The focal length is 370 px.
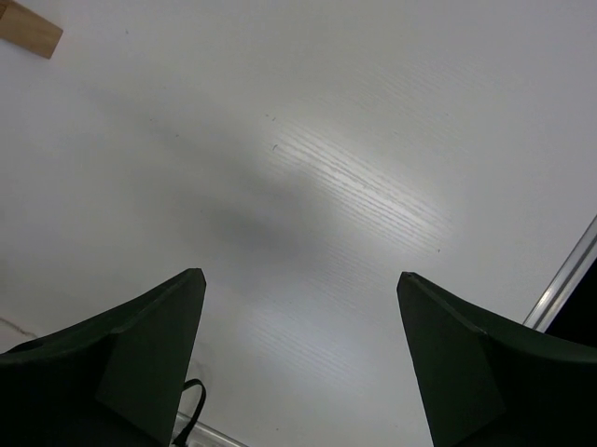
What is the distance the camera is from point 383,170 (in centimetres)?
34.8

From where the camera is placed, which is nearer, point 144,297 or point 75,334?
point 75,334

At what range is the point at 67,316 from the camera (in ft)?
1.195

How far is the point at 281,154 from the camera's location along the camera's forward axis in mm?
345

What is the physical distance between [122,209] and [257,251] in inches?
5.35

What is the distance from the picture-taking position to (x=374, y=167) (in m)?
0.347

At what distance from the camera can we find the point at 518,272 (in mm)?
362

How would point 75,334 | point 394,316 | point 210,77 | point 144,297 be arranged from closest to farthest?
point 75,334, point 144,297, point 210,77, point 394,316

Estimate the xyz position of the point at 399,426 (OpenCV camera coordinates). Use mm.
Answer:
(100, 210, 385)

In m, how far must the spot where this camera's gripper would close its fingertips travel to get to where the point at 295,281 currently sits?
0.215

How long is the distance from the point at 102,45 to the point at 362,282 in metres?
0.328

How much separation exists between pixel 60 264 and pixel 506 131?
44.9cm

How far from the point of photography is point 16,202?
1.142 feet

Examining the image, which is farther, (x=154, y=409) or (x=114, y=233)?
(x=114, y=233)

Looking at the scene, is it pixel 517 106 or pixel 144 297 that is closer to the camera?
pixel 144 297

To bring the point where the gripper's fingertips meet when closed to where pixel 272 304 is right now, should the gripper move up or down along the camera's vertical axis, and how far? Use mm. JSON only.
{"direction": "down", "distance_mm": 55}

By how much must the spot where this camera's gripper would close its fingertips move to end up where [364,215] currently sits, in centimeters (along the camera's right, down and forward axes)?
(5.9, -3.3, 20.5)

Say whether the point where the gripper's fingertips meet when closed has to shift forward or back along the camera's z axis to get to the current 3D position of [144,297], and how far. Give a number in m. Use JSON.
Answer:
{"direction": "back", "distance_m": 0.038}

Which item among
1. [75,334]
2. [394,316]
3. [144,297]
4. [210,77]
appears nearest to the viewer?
[75,334]

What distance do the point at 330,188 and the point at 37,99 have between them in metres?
0.284

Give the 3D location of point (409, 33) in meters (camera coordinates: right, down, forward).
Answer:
(0.094, -0.177, 0.331)

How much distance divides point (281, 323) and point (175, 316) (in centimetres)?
26.0

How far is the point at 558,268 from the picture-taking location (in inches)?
14.26

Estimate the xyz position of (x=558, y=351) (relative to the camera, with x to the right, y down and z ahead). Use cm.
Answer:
(4.8, 2.3, 6.9)

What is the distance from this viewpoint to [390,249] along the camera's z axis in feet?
1.175

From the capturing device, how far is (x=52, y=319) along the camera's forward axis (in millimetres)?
364

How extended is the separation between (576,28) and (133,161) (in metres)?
0.425
